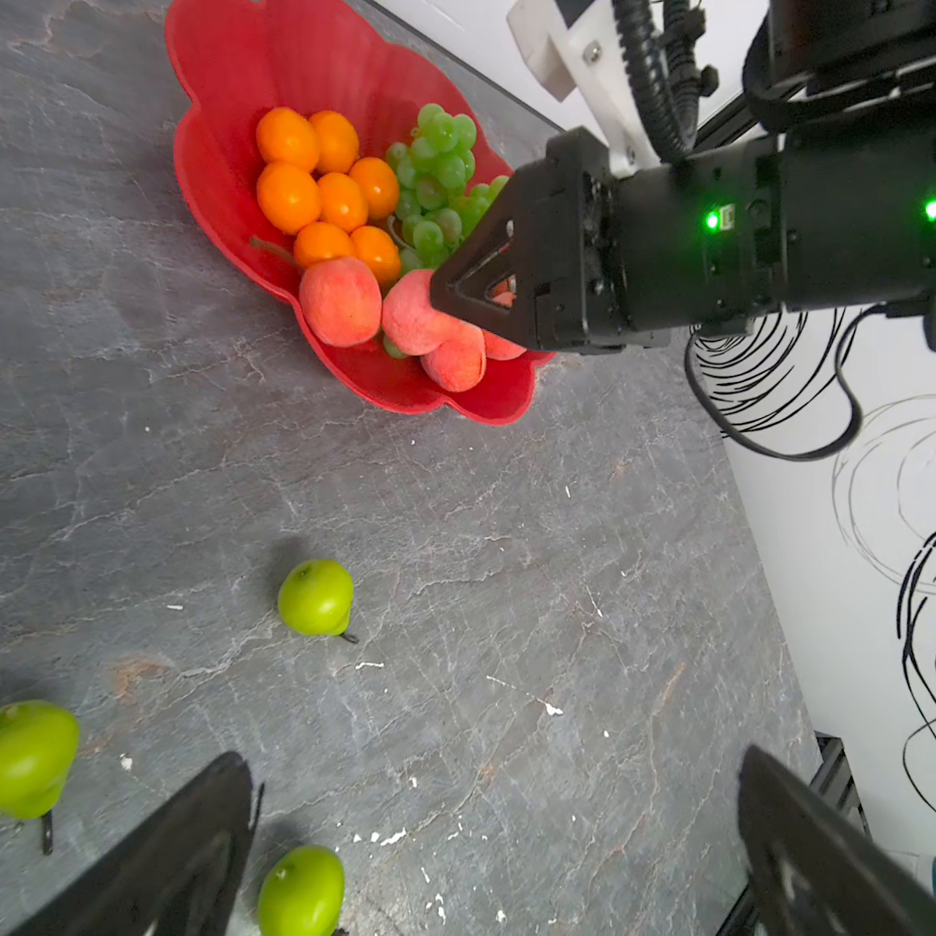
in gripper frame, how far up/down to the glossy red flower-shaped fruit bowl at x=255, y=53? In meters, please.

Up by 0.149 m

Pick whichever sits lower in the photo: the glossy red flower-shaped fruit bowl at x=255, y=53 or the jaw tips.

The jaw tips

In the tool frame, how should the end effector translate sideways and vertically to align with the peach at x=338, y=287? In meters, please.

Left by 0.072 m, then up by 0.051 m

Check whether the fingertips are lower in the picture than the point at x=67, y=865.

No

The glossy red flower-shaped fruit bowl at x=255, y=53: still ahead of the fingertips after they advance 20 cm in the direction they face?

Yes

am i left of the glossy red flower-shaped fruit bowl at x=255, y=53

No

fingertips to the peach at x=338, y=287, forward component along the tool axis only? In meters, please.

0.199 m

